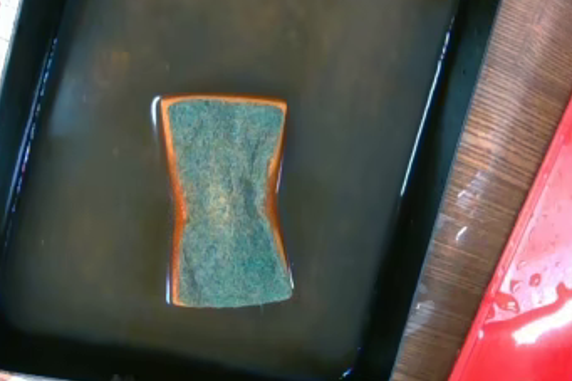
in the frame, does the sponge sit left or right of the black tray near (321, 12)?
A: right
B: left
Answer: B
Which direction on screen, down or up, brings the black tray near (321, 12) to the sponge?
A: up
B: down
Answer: B
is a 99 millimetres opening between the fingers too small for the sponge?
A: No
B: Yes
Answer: A
